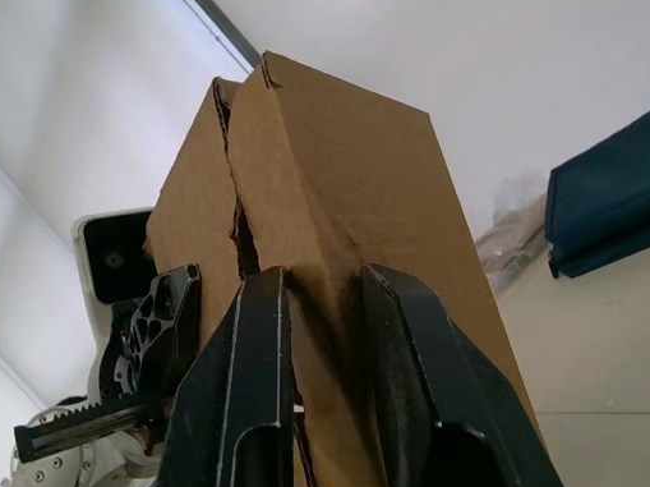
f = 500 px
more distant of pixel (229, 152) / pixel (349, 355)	Pixel (229, 152).
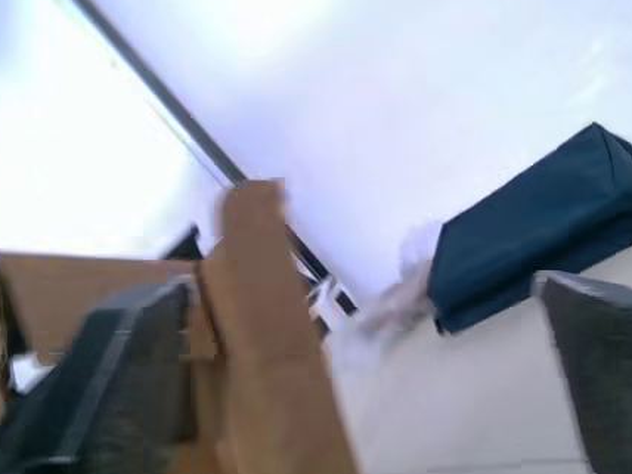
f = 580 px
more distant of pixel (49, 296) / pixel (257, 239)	Pixel (49, 296).
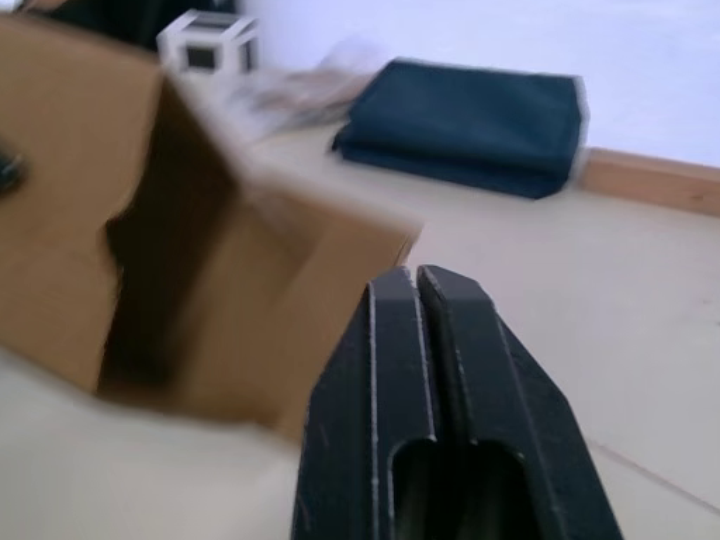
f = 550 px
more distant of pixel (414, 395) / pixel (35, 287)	Pixel (35, 287).
